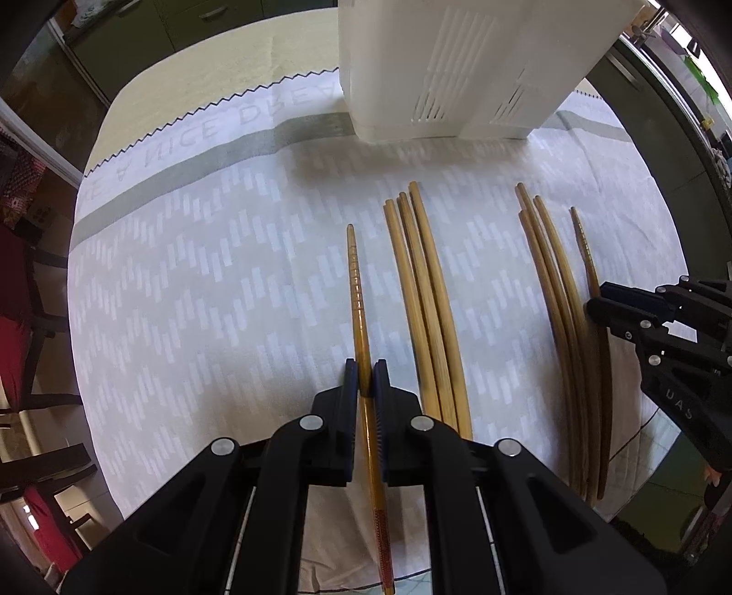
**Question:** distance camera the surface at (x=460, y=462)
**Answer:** 6.2 centimeters

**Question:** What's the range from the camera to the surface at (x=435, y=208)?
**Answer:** 14.3 centimeters

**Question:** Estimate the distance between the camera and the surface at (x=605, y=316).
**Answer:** 12.6 centimeters

